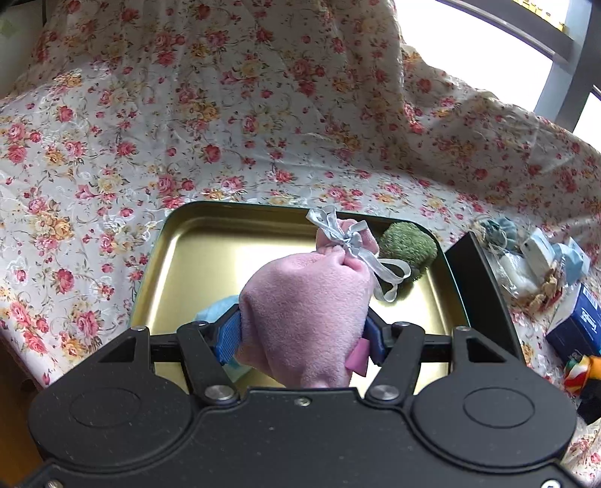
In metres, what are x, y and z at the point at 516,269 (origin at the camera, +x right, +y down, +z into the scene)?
(0.262, 0.031, 0.273)

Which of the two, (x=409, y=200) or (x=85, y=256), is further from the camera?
(x=409, y=200)

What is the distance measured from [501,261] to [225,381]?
35.2 cm

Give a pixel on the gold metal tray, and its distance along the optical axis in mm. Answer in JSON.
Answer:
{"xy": [210, 248], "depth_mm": 284}

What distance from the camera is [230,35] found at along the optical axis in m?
0.309

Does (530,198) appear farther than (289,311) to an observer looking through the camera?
Yes

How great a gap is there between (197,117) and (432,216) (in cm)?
36.5

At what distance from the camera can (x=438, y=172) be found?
1.522 ft

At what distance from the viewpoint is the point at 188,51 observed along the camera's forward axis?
0.307m

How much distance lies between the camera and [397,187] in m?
0.418

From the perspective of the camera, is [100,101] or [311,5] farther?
[311,5]

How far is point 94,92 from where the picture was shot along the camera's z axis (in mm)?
265

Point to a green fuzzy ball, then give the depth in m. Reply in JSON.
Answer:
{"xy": [408, 246], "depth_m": 0.265}

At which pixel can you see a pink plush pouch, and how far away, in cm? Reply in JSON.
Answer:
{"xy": [306, 300], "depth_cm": 11.5}

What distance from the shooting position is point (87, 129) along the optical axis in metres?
0.265

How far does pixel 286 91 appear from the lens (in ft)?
1.209

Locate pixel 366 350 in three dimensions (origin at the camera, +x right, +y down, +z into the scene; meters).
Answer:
(0.026, 0.044, 0.109)

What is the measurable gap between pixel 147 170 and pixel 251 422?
0.363m

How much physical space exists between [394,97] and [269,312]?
406 millimetres

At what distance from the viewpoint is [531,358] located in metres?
0.236

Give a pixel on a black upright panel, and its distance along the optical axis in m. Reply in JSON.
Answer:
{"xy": [479, 285], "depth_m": 0.238}
